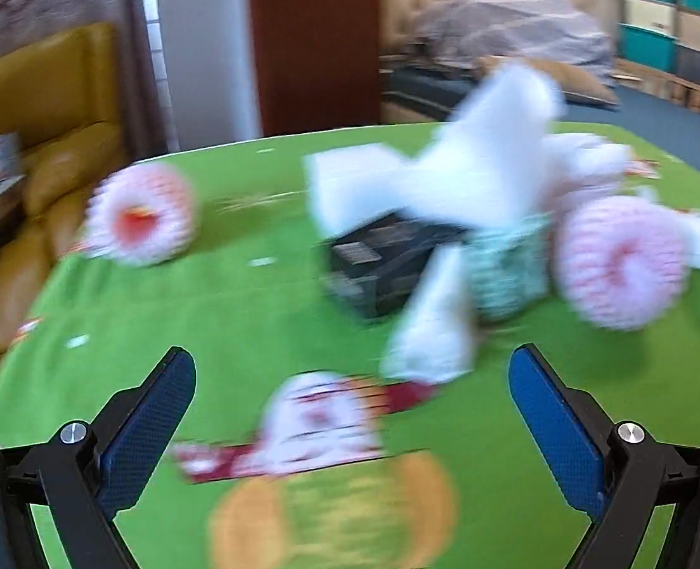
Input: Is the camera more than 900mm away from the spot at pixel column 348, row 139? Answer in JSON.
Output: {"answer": false}
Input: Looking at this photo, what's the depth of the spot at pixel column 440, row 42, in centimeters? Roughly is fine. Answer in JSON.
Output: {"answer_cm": 148}
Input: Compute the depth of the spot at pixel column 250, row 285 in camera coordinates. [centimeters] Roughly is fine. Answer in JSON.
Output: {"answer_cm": 25}
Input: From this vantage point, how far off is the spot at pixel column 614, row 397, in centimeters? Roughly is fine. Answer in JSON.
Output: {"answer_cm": 16}
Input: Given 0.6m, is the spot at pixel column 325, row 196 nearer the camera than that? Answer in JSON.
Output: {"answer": true}
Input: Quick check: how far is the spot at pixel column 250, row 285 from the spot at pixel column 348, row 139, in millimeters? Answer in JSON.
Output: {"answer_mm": 294}
